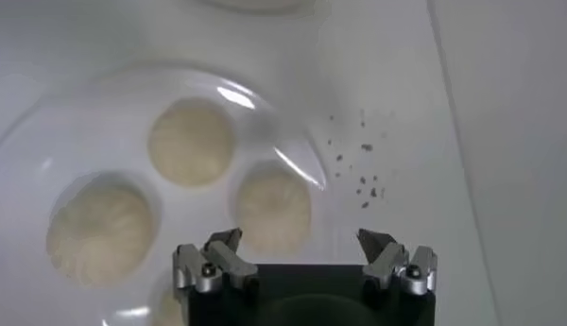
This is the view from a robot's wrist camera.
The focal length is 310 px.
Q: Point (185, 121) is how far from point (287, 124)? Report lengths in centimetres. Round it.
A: 11 centimetres.
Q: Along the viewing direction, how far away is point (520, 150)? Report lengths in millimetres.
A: 366 millimetres.
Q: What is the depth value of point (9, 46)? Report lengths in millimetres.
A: 284 millimetres.
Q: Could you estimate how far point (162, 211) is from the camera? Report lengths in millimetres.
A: 298 millimetres.
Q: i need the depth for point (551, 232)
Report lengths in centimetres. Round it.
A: 34 centimetres.
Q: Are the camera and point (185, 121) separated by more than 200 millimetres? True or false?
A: True.
